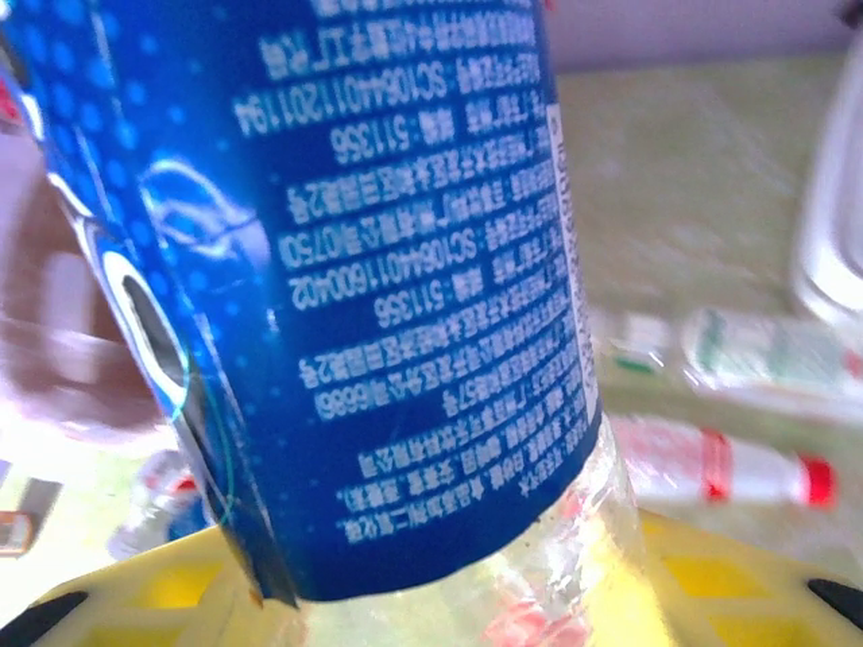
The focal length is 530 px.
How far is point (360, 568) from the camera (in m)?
0.06
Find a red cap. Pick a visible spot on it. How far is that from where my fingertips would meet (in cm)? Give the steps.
Where the fingertips would meet: at (445, 530), depth ≈ 9.3 cm
Red cap: at (819, 472), depth ≈ 32.5 cm
Forward = object depth - fingertip depth = 32.5 - 9.3 = 23.2 cm
Right of the fingertips ≈ 23.8 cm
Down from the fingertips ≈ 5.6 cm
Straight-line distance = √(forward² + right² + down²) = √(23.2² + 23.8² + 5.6²) = 33.7 cm
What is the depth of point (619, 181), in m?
0.48
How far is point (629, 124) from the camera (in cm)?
49.6
